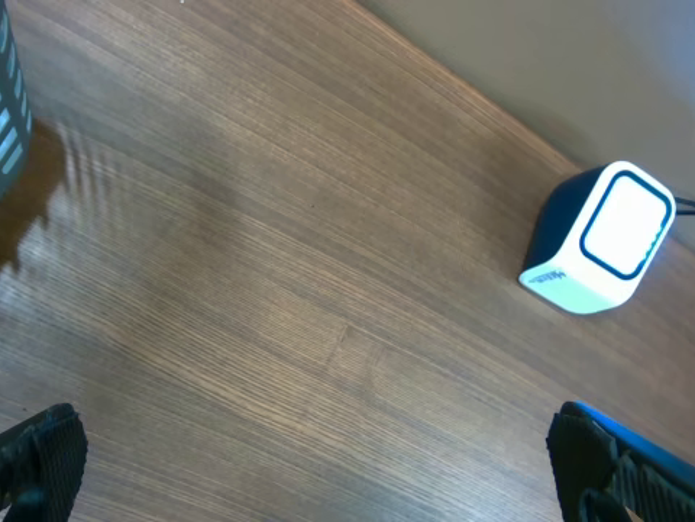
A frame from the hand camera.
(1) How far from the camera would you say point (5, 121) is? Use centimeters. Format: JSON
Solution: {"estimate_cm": 24.8}
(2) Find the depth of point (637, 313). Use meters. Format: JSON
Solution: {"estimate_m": 0.518}
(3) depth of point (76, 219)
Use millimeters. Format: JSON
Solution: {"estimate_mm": 330}
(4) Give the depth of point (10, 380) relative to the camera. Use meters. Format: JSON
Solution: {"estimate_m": 0.298}
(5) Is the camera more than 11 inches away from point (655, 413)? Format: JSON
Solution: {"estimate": true}
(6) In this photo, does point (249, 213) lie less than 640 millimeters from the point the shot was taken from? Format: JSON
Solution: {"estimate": true}
